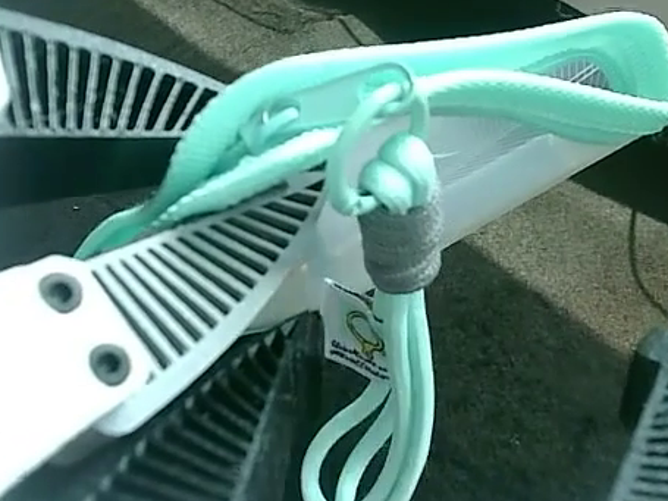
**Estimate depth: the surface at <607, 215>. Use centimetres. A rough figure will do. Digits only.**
36

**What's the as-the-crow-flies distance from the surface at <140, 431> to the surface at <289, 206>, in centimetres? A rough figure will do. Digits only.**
4

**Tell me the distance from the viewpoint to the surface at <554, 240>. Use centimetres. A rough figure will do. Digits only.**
35

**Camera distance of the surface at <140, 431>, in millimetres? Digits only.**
97

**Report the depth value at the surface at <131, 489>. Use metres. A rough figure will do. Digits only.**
0.09

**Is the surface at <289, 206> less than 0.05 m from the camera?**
No.

